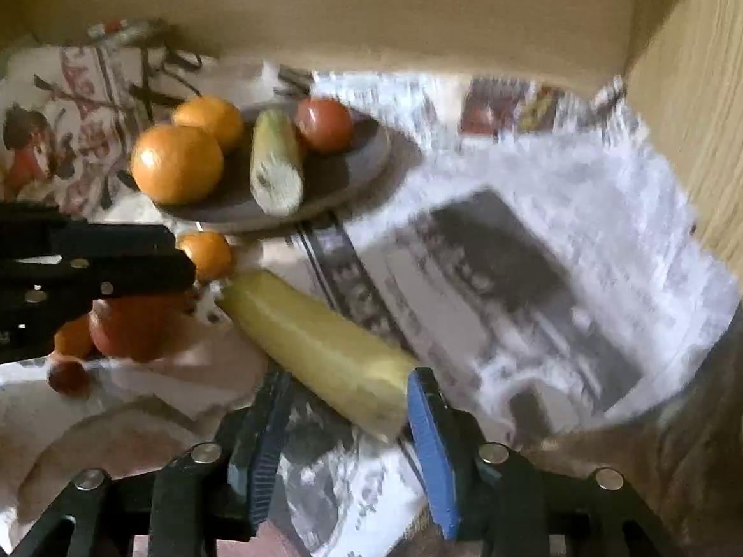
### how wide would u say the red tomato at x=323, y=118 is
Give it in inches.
1.7

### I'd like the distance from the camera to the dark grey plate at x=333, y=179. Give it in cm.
28.2

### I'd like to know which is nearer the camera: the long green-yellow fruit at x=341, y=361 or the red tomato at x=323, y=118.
long green-yellow fruit

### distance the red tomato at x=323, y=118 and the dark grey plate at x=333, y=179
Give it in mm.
50

